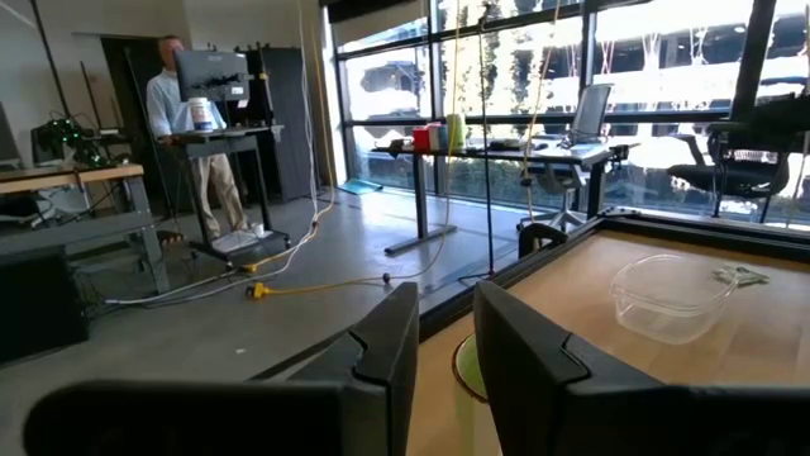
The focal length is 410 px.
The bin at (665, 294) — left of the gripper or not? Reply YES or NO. NO
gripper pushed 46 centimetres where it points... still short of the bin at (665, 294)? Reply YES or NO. NO
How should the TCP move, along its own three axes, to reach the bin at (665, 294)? right: 27.1 centimetres, down: 16.2 centimetres and forward: 30.1 centimetres
